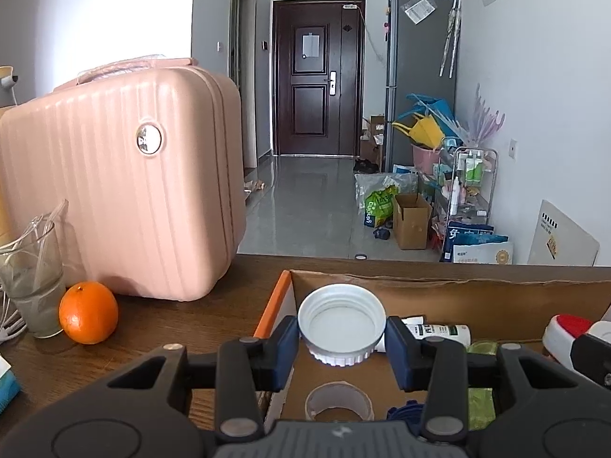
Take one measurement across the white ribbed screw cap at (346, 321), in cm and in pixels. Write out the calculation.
Actual size ≈ 3.6 cm
Opposite edges: (306, 340), (382, 305)
Size in pixels = √((382 − 306)² + (340 − 305)²) = 84 px
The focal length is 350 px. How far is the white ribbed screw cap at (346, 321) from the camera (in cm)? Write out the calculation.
Distance from the camera = focal length × actual size ÷ size in pixels = 350 × 3.6 ÷ 84 = 15.0 cm
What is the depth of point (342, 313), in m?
0.153
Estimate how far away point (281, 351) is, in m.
0.108
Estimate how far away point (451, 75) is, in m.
2.533
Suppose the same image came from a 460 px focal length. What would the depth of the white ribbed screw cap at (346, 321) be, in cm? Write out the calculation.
Distance from the camera = focal length × actual size ÷ size in pixels = 460 × 3.6 ÷ 84 = 19.7 cm
